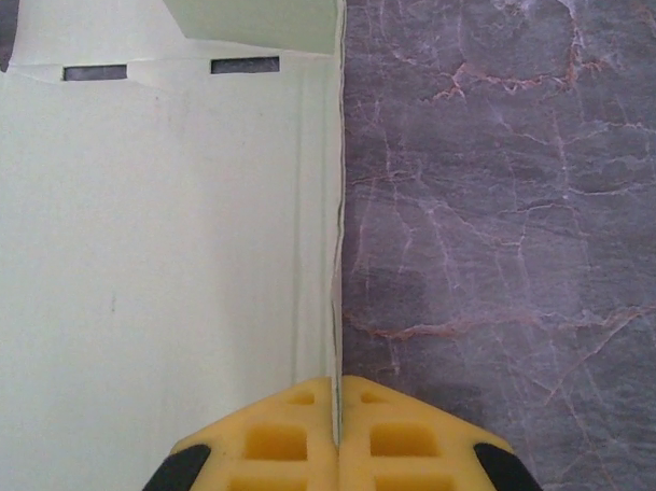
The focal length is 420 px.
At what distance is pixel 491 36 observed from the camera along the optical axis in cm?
11.5

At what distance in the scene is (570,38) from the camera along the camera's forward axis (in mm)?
113

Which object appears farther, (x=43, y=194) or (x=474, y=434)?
(x=43, y=194)

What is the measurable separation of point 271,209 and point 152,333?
0.044 m

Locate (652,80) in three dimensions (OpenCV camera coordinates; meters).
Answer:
(0.087, -0.044, 0.109)

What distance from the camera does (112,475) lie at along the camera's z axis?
0.105 m

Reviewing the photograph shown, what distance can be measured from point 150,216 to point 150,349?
1.36 inches

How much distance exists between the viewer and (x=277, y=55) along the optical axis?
0.386 feet

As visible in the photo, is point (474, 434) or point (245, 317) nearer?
point (474, 434)

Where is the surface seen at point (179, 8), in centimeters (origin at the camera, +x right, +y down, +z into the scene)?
(-3.9, -6.3, 11.0)

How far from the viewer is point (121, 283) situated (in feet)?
0.367

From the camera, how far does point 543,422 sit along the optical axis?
0.099 metres

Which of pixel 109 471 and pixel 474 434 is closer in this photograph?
pixel 474 434

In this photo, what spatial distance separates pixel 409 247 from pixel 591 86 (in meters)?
0.067

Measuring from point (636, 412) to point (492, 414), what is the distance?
3.3cm

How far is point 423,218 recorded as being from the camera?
0.109 meters

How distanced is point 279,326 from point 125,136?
6.9 centimetres

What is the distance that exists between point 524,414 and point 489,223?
47 millimetres

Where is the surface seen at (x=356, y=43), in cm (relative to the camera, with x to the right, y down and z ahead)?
(0.8, -5.8, 11.8)

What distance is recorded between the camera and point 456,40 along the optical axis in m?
0.116

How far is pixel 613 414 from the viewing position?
0.098 m
